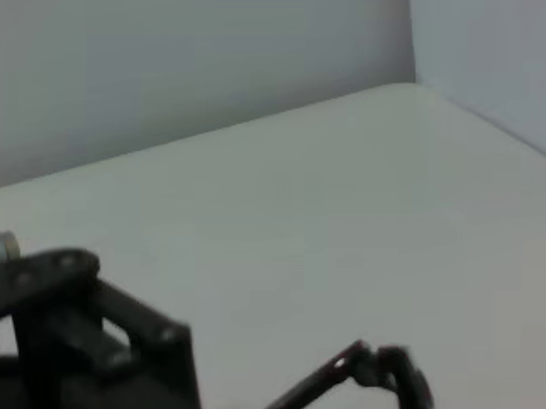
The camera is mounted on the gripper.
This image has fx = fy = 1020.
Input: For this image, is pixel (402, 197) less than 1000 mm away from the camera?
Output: yes
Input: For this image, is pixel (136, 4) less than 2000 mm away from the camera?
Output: yes
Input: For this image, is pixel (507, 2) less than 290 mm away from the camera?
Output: no
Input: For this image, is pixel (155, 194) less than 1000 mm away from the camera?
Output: yes
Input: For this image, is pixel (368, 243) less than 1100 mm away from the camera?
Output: yes
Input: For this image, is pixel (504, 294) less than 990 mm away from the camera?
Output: yes
